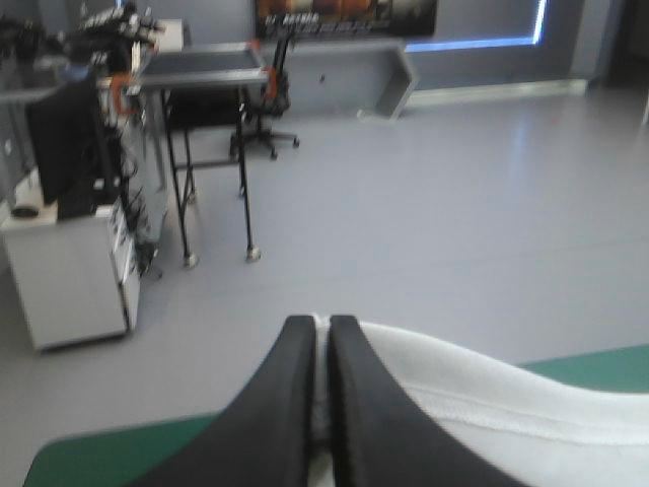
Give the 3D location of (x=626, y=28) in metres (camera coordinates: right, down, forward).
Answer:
(2.241, -1.392, 3.714)

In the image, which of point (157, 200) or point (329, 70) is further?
point (329, 70)

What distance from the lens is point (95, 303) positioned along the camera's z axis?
1.737 meters

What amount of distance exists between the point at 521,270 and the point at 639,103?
264.8 cm

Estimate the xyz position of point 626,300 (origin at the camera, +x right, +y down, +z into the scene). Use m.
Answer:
(1.141, 0.308, 1.892)

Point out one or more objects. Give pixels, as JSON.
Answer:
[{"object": "T-shirt", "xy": [487, 407]}]

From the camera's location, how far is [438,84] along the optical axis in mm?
3790

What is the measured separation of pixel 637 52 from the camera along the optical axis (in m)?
3.640

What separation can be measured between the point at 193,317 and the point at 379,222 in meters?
1.031

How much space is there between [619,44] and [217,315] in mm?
3583

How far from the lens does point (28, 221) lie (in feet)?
5.296

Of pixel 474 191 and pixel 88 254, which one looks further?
pixel 474 191

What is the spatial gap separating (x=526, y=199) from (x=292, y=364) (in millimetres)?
2763

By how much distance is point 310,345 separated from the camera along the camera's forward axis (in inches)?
3.96

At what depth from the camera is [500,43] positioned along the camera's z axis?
3668mm

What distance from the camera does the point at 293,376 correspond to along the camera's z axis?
8.7 centimetres

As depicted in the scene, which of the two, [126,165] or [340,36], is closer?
[126,165]

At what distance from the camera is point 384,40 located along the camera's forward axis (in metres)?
3.418
